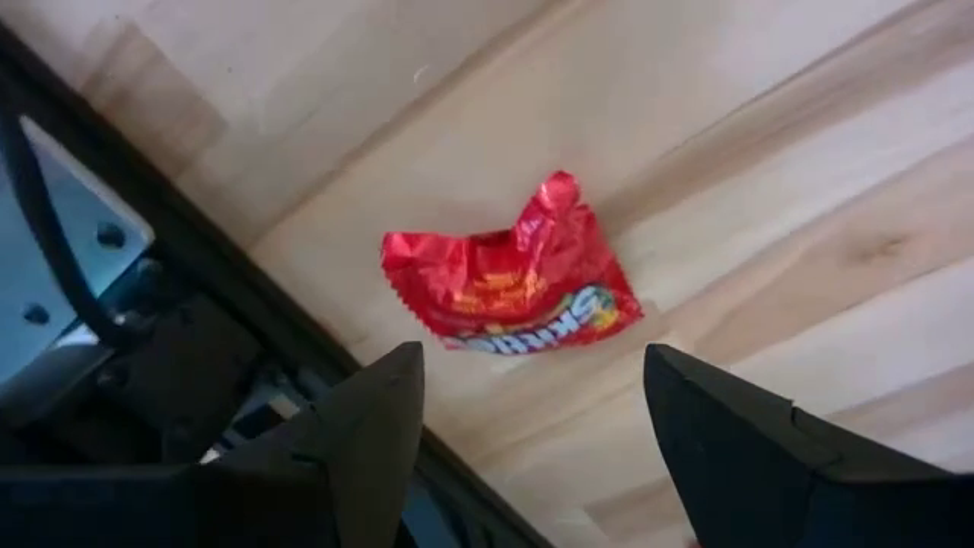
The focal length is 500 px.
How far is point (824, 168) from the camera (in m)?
0.149
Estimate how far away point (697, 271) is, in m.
0.171
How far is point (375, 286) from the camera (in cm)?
18.6
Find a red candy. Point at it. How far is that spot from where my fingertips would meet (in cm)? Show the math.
Where the fingertips would meet: at (537, 365), depth ~ 11.0 cm
Red candy: at (510, 282), depth ~ 15.3 cm
Ahead = object depth - fingertip depth = 15.3 - 11.0 = 4.3 cm
Right of the fingertips ~ -0.4 cm
Down from the fingertips ~ -1.8 cm
Straight-line distance = sqrt(ahead**2 + right**2 + down**2) = sqrt(4.3**2 + (-0.4)**2 + (-1.8)**2) = 4.7 cm
